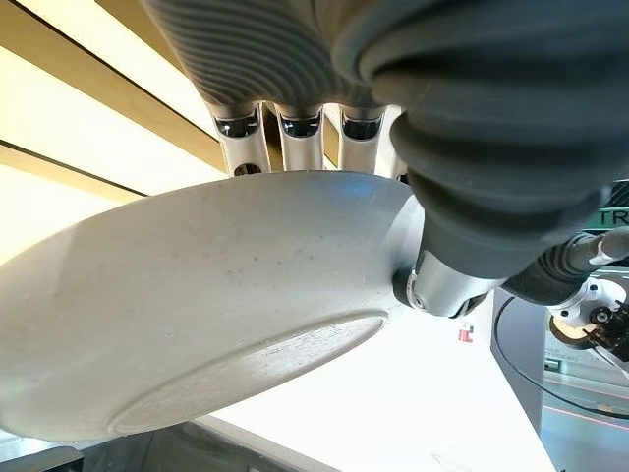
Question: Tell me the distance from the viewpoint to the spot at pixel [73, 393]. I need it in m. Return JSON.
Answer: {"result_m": 0.09}

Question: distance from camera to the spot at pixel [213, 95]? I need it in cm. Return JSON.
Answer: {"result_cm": 10}

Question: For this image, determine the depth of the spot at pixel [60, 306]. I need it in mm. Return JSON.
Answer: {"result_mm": 79}

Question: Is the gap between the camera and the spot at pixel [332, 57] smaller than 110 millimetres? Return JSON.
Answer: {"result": true}

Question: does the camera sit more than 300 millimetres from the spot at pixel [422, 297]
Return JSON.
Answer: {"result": false}

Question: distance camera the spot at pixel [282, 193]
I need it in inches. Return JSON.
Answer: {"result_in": 3}

